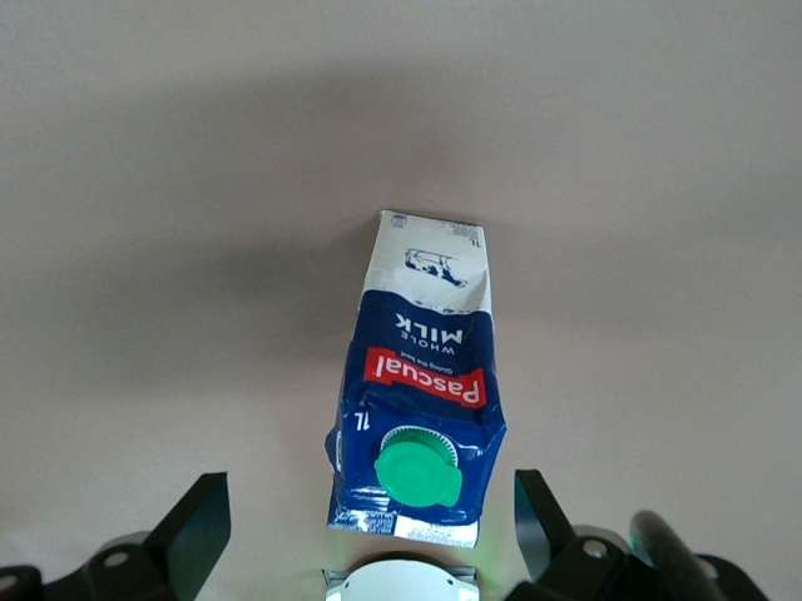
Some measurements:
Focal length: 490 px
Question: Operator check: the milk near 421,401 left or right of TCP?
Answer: right

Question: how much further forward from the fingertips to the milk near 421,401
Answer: about 4 cm

